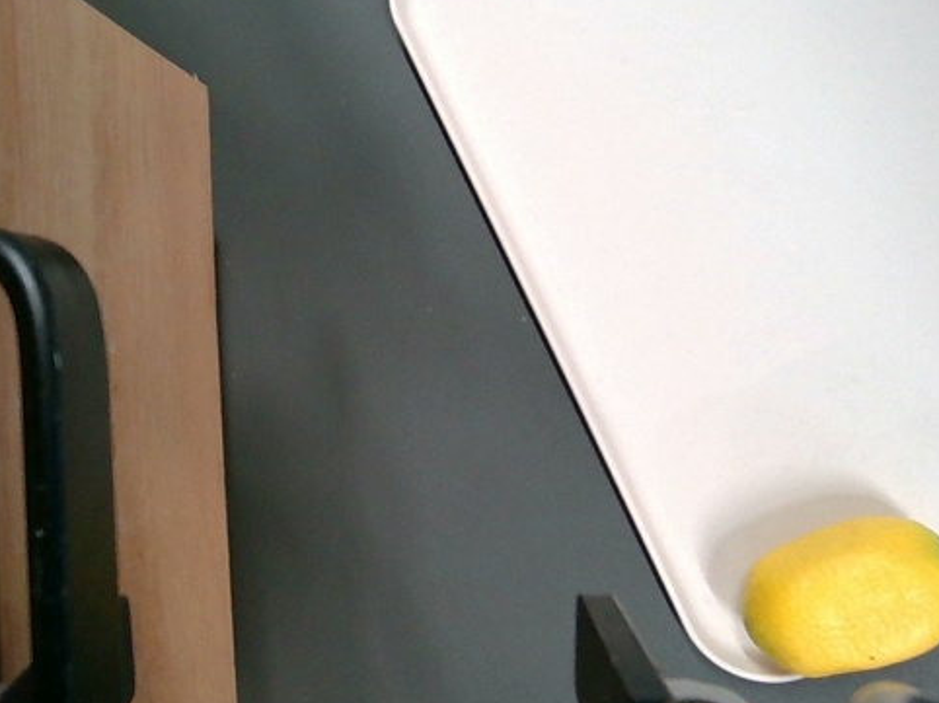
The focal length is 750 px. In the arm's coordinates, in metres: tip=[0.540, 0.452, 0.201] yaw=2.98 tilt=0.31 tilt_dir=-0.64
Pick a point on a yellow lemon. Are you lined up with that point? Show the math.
Yellow lemon: at (860, 594)
Where the gripper would land: (504, 463)
Gap right in the picture ≈ 0.142 m
Gap up in the picture ≈ -0.043 m
Picture right, in the arm's axes = (cos(yaw), sin(yaw)) = (cos(2.98), sin(2.98)) = (-0.987, 0.161)
Picture up, in the arm's axes = (-sin(yaw), cos(yaw)) = (-0.161, -0.987)
Move = gap right * picture right + gap up * picture up = 0.142 * (-0.987, 0.161) + (-0.043) * (-0.161, -0.987) = (-0.133, 0.065) m
Goal = tip + move = (0.540, 0.452) + (-0.133, 0.065) = (0.407, 0.517) m
Length of the move = sqrt((-0.133)^2 + 0.065^2) = 0.148 m
Lined up (within 0.02 m)? 0.148 >= 0.02, so no
